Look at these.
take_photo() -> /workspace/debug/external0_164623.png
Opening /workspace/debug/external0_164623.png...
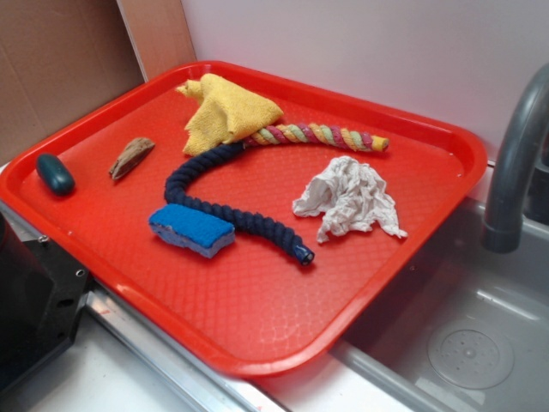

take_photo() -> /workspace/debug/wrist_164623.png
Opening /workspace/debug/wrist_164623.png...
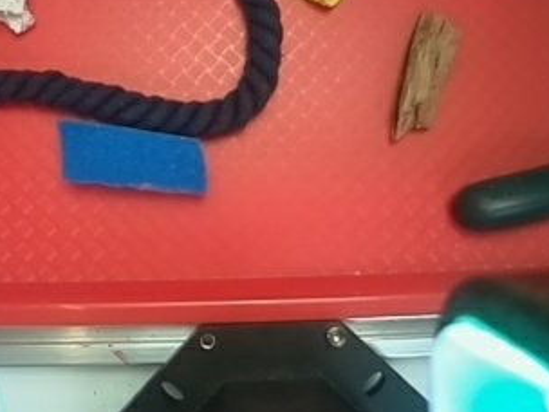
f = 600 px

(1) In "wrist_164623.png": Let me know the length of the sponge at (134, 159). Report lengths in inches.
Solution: 2.7 inches.
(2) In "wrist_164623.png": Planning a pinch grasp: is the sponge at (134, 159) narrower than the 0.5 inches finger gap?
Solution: No.
